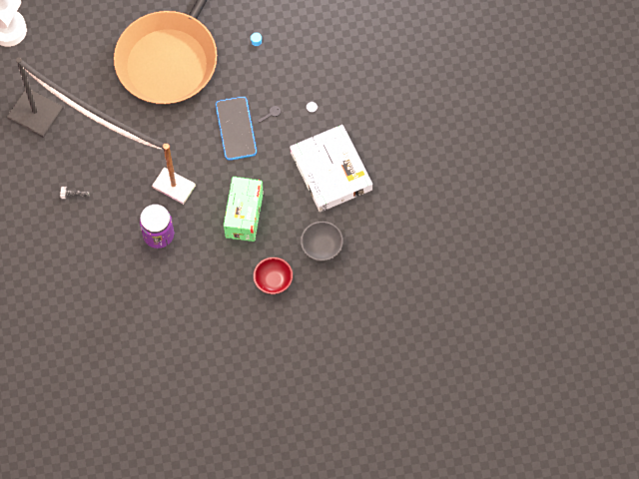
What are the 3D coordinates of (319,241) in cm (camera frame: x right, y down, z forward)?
(-0.1, 0.6, 553.2)

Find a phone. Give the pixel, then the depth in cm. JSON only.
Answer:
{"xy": [236, 128], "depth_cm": 563.9}

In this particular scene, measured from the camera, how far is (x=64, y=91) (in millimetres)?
5435

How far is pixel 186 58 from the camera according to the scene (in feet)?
18.749

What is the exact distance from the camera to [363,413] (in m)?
5.380

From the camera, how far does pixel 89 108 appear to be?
543.2 centimetres

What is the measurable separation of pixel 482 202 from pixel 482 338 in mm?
332

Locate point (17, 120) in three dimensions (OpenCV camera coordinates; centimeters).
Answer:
(-70.0, -27.7, 565.2)

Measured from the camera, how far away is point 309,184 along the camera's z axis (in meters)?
5.550

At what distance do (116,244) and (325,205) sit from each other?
486mm

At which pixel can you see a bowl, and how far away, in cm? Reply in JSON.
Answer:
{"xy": [321, 240], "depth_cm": 553.3}

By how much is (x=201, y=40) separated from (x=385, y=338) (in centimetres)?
85.6

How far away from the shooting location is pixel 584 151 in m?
5.606

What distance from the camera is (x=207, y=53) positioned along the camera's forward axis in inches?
224.75

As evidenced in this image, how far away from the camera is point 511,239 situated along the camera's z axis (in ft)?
18.137

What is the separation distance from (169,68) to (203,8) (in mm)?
176
